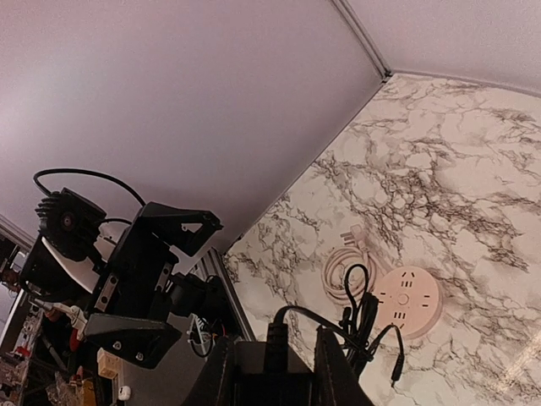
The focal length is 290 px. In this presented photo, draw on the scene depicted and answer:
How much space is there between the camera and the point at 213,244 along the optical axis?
0.803 m

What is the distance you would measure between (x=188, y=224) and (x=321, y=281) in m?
0.313

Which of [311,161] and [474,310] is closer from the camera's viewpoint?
[474,310]

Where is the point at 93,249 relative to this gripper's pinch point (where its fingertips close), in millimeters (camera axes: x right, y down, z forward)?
(-141, -12, 117)

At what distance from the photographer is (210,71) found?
62.7 centimetres

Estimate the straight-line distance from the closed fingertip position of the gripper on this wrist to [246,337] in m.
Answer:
0.490

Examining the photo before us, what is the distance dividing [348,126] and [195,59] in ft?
1.353

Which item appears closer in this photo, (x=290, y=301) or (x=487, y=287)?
(x=487, y=287)

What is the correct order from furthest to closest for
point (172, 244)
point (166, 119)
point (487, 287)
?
point (166, 119), point (487, 287), point (172, 244)

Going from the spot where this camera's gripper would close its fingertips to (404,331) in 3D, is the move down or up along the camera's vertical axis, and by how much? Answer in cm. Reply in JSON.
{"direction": "down", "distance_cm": 11.5}

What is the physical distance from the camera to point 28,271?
0.708 ft

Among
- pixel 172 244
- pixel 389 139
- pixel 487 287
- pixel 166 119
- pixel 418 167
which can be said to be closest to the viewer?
pixel 172 244

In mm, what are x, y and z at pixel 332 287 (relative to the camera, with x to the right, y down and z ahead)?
(117, 146, 475)

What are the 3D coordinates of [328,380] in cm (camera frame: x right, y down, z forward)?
(1.6, 4.5, 6.3)

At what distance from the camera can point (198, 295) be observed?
56.0 centimetres

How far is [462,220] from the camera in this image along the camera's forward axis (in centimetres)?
37.2

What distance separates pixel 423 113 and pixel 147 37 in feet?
2.057

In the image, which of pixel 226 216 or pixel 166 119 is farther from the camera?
pixel 226 216

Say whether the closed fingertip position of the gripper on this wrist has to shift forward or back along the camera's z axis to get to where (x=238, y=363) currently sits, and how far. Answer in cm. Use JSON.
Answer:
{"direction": "back", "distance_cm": 1.9}

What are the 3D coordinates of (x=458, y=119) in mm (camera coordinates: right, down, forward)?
(385, -161, 474)

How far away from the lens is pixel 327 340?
8.1 centimetres

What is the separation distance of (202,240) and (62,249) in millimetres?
119

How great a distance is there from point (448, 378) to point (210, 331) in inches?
18.78

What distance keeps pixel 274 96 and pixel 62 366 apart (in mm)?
3650

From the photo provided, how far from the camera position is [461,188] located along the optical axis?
1.321ft

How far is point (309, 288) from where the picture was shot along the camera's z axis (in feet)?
1.657

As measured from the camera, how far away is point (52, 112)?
1.708 feet
